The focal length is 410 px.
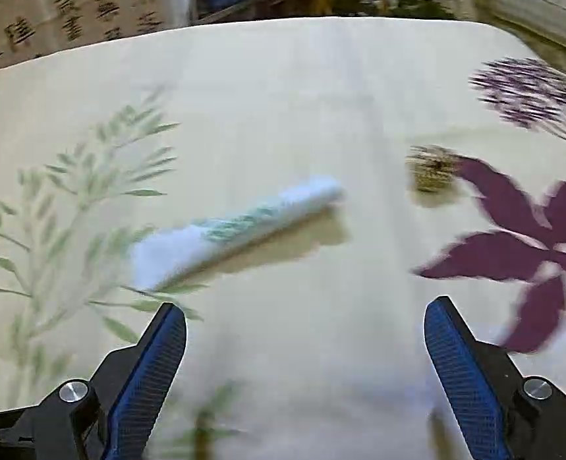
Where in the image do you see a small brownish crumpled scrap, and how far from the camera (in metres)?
(433,167), 0.179 metres

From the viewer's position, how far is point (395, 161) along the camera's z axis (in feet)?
0.666

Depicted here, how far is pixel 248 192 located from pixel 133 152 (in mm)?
79

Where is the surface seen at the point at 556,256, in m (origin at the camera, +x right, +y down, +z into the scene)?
(0.127, 0.014, 0.157)

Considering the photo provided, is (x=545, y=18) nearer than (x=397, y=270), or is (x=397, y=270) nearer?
(x=397, y=270)

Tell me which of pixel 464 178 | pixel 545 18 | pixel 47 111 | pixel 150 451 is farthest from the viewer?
pixel 545 18

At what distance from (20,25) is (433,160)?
0.850 meters

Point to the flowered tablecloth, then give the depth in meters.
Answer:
(313, 80), 0.259 meters

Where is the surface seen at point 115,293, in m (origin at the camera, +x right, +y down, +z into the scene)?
(-0.070, 0.027, 0.159)

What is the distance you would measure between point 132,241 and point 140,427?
111mm

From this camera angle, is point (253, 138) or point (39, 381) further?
point (253, 138)

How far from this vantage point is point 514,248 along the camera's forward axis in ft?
0.531

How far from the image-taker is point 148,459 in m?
0.116

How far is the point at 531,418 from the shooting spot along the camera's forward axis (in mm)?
65

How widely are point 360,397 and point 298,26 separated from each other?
307mm

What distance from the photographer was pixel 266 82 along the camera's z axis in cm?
26.0

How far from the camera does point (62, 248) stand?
6.89 inches

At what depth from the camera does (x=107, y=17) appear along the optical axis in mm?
775

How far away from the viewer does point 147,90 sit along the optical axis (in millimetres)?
263

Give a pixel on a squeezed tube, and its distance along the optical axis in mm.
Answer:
(237, 229), 163 mm
